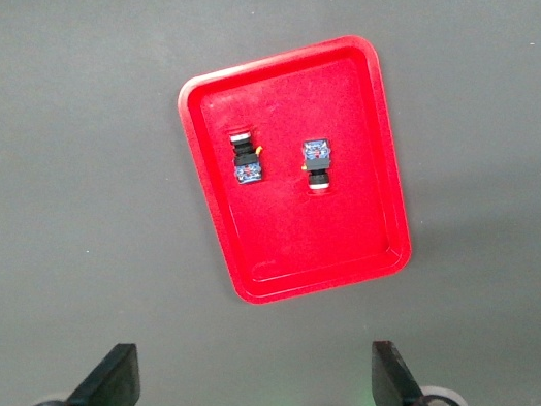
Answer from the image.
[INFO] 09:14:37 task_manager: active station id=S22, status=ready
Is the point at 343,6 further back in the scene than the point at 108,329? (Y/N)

N

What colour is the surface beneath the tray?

Plain grey

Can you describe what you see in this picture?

Two small electronic-looking parts lie in a red tray on a grey surface, with dark gripper fingers visible at the bottom edge.

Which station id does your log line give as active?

The active station id is S22.

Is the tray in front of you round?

No, the tray is rectangular with rounded corners.

